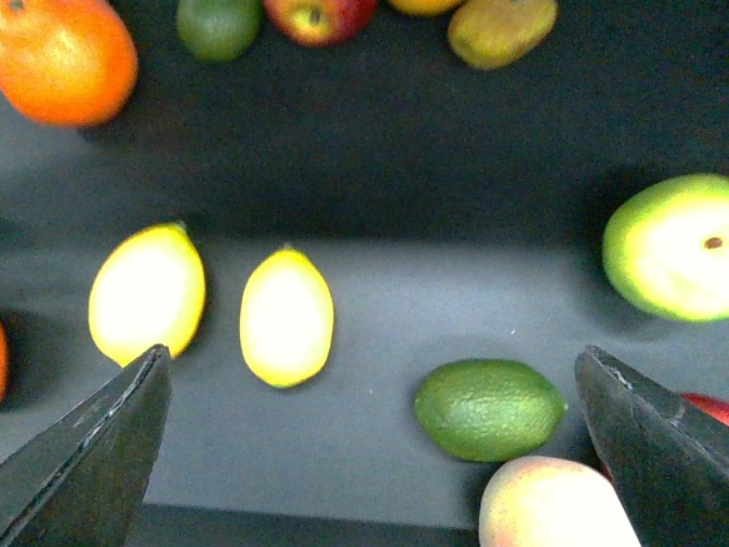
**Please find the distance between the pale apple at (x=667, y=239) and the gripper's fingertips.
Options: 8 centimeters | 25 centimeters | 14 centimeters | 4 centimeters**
25 centimeters

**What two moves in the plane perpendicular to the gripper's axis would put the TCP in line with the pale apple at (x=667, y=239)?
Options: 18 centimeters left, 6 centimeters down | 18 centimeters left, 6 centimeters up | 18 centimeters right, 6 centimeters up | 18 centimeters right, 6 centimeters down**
18 centimeters right, 6 centimeters down

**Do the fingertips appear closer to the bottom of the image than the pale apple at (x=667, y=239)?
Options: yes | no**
yes

